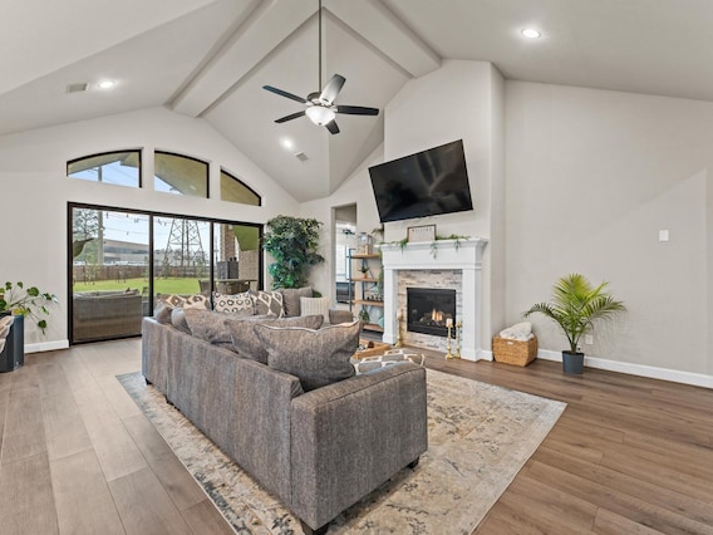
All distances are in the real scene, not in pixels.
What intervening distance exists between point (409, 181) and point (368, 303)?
2.39 metres

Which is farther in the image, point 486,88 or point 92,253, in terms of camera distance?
point 92,253

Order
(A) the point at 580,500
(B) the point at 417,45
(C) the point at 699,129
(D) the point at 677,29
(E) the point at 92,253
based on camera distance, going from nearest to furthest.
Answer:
1. (A) the point at 580,500
2. (D) the point at 677,29
3. (C) the point at 699,129
4. (B) the point at 417,45
5. (E) the point at 92,253

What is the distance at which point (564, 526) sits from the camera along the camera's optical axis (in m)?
1.62

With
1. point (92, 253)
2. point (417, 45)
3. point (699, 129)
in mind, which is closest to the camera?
point (699, 129)

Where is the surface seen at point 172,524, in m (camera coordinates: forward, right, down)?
(1.64, -0.86, 1.20)

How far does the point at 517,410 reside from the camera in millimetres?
2899

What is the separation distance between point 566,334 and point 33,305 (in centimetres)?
703

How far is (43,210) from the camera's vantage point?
4994 mm

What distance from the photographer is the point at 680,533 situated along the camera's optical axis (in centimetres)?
158

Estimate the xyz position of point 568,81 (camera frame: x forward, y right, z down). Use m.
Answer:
(4.07, 2.48, -2.19)

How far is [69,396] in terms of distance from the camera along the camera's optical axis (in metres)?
3.24

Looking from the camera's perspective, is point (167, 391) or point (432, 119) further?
point (432, 119)

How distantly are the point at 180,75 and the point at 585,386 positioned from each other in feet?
20.6

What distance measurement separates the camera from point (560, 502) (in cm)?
178

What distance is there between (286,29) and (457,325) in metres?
4.26

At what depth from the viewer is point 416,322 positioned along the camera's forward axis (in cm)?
522

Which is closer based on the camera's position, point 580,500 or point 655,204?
point 580,500

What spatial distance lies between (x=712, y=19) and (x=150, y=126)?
22.9ft

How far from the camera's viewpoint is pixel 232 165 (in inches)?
279

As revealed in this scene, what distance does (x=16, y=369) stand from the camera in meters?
4.04

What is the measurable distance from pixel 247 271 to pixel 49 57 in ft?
16.0

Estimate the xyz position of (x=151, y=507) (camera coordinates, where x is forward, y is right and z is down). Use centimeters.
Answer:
(176, -103, 121)
